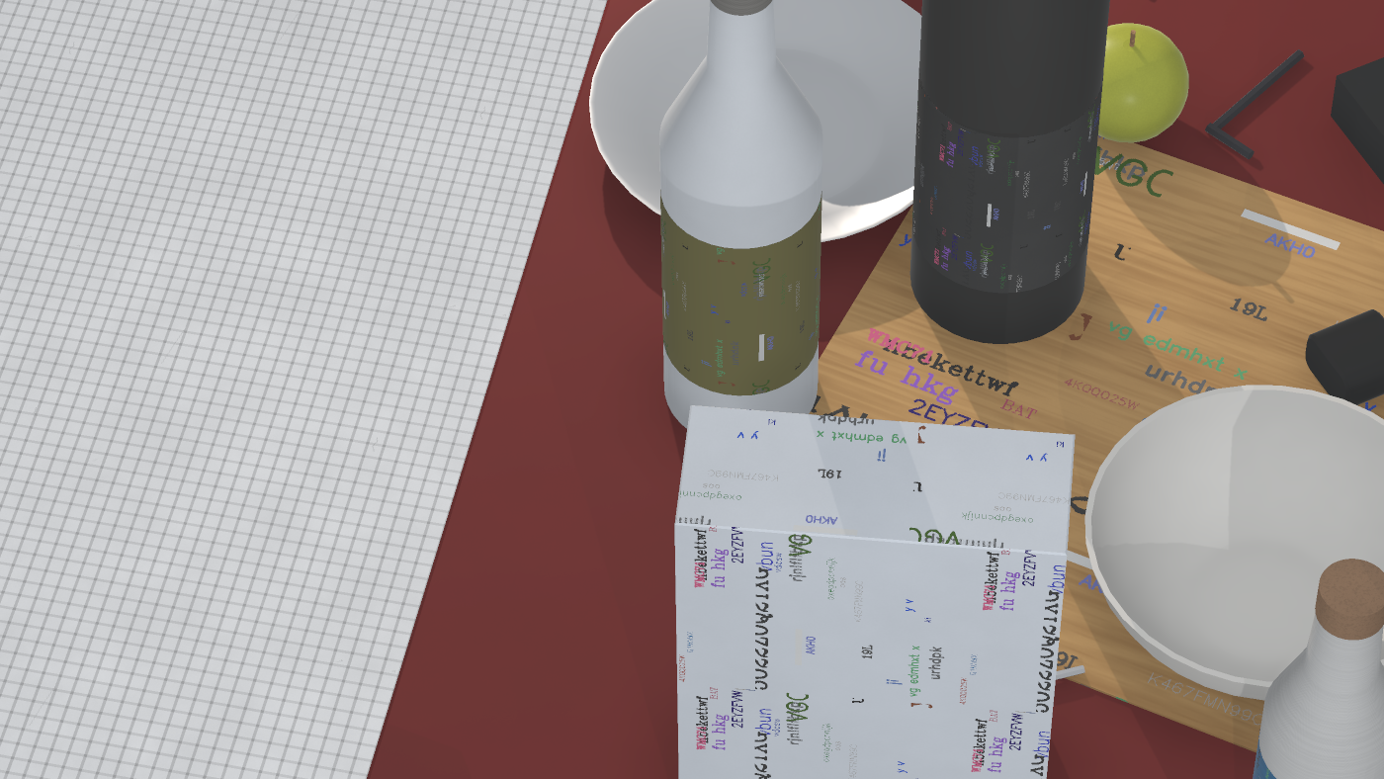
> What distance separates the box at (867, 597) from the bowl at (1235, 526)?
about 1.0 feet
> What's the depth to the bowl at (1235, 526)?
about 7.5 feet
> How far from the camera would you say the box at (867, 597) is?
about 6.7 feet
